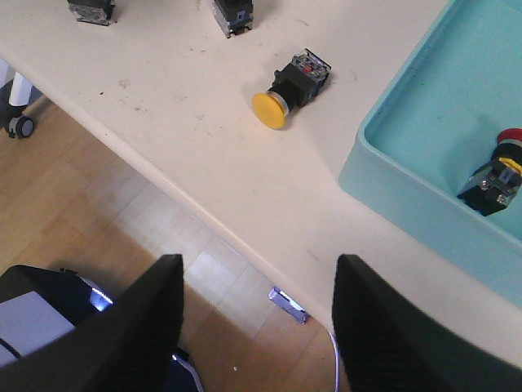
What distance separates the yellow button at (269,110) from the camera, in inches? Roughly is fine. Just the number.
15
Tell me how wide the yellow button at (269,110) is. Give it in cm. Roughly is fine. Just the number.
4
